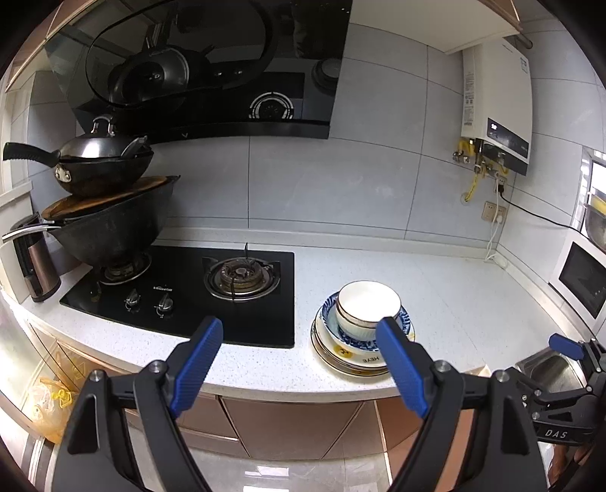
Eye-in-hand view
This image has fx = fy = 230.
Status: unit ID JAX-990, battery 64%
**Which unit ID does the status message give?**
The unit ID is JAX-990.

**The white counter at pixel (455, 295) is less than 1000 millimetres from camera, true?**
yes

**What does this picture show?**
It shows a kitchen counter with a black gas hob, stacked pans, and a pile of bowls and plates, with blue-padded gripper fingers in the foreground.

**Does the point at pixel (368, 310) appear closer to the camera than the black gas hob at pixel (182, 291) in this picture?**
yes

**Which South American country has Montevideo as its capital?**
Montevideo is the capital of Uruguay.

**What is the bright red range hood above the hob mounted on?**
The range hood is black, not red, and it is mounted on a grey tiled wall.

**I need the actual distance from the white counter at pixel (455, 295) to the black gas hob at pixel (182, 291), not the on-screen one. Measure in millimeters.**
~807 millimetres

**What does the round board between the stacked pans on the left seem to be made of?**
It seems to be made of wood.

